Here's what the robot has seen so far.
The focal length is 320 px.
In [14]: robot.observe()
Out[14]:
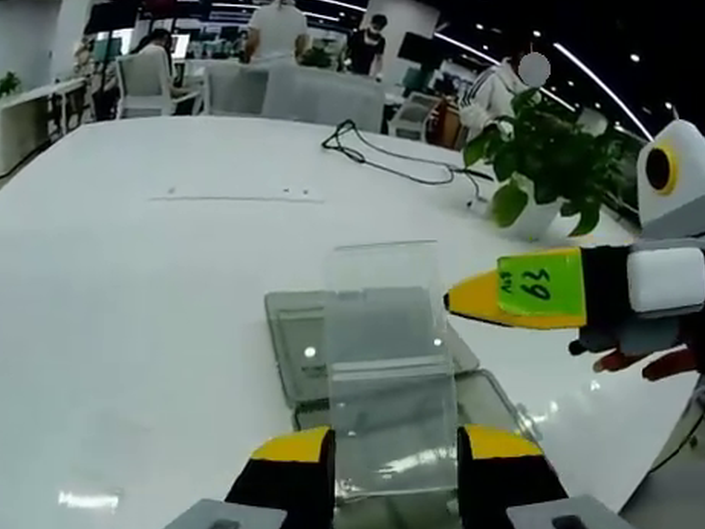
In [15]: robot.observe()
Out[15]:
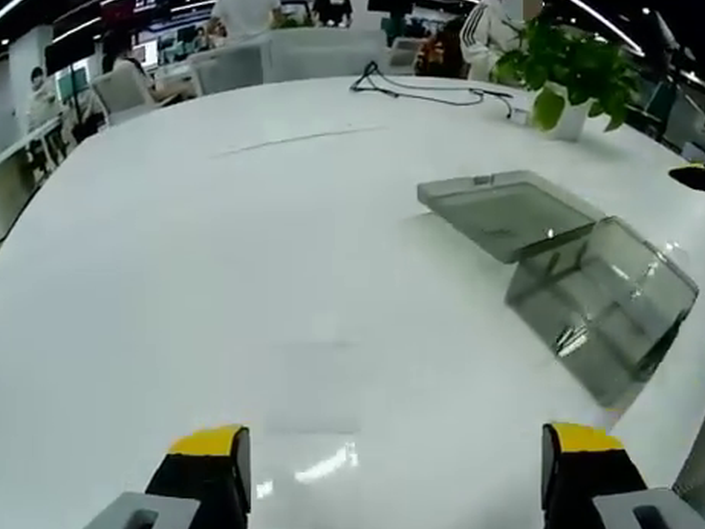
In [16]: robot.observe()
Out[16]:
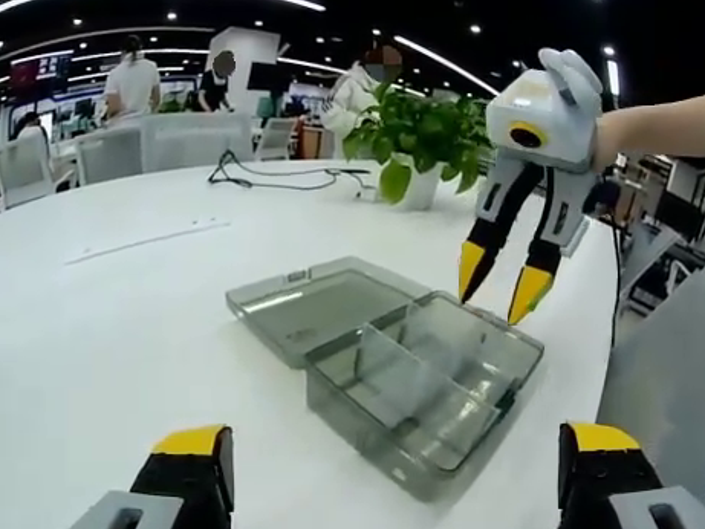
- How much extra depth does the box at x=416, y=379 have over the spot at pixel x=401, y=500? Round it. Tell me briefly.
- Estimated 5 cm.
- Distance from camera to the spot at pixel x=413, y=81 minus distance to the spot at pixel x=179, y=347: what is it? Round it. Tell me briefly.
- The spot at pixel x=413, y=81 is farther by 465 cm.
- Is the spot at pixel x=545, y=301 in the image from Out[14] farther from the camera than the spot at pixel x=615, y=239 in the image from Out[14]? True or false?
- false
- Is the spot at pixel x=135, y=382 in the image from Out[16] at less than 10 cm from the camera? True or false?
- false
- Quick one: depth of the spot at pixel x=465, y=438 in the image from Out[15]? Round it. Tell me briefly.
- 14 cm, roughly.
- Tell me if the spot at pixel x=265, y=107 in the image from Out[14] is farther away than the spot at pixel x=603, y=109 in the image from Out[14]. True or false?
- false
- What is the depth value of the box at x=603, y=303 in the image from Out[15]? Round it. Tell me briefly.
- That's 21 cm.
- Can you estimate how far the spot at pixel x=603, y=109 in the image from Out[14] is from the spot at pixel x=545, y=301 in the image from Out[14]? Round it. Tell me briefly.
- Looks like 577 cm.
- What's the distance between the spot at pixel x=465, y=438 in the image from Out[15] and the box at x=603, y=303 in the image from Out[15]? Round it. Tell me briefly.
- I get 17 cm.
